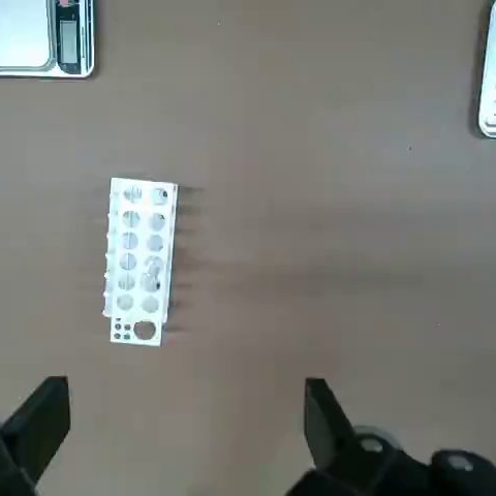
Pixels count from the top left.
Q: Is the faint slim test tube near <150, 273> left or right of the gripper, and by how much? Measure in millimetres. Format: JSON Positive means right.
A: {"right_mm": -78}
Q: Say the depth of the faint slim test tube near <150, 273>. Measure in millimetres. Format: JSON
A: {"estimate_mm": 534}
